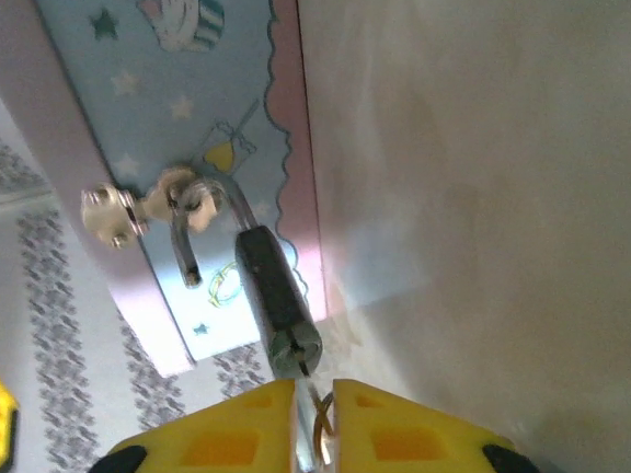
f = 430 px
> Camera-to-point at (68,295) range? In centimetres, please. Just the number.
71.8
> Check which of the point at (231,39) and the point at (156,433) is farther from the camera.
point at (231,39)
> Would the point at (244,75) be more than 4.8 centimeters from the camera in this shot? Answer yes or no.
yes
> The point at (208,441) is how far from the camera? In centimetres, please. Just the number.
7.1
> how far between the point at (495,299) and the point at (231,39)
In centimetres, please. Just the number.
9.1
> How far is the point at (192,345) from me, looking through this camera? In centimetres, please. Just the number.
17.9
> Say the depth of the point at (495,299). In centimetres, please. Just the number.
6.1
> Using depth, how far is the point at (68,295) from the point at (208,441)? In centimetres, please. Just the number.
76.2
